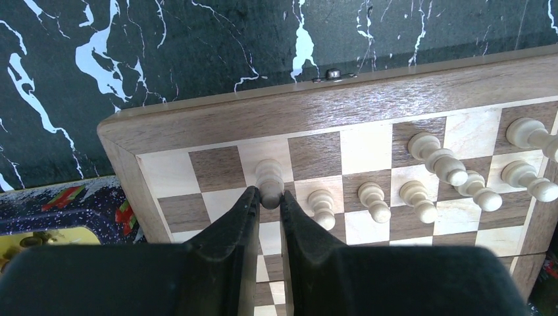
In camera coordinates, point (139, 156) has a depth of 17 cm.
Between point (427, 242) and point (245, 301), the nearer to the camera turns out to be point (245, 301).
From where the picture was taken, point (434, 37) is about 16 cm away.
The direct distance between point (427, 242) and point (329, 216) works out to 8 cm.
